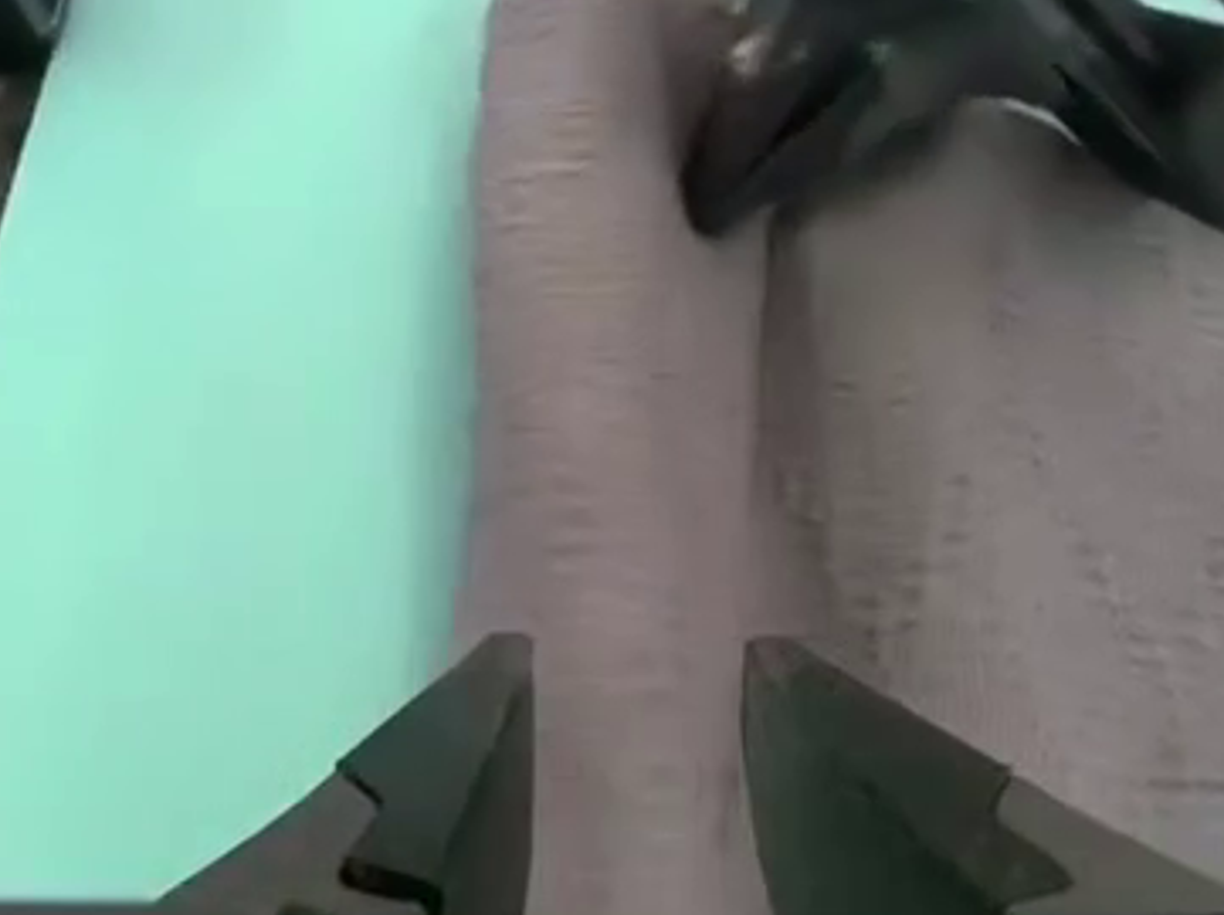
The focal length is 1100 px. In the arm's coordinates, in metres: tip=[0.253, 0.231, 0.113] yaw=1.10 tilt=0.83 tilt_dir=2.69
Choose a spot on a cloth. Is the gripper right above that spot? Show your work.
Cloth: pixel (1151, 476)
Where the gripper would land: (597, 854)
Offset right in the picture ≈ 0.120 m
Offset up in the picture ≈ 0.077 m
Picture right, in the arm's axes = (cos(yaw), sin(yaw)) = (cos(1.10), sin(1.10)) = (0.454, 0.891)
Picture up, in the arm's axes = (-sin(yaw), cos(yaw)) = (-0.891, 0.454)
Move = offset right × picture right + offset up × picture up = 0.120 × (0.454, 0.891) + 0.077 × (-0.891, 0.454) = (-0.014, 0.142) m
New position = tip + move = (0.253, 0.231) + (-0.014, 0.142) = (0.239, 0.373) m
Distance to move = √((-0.014)² + 0.142²) = 0.143 m
Lined up (within 0.02 m)? 0.143 ≥ 0.02, so no
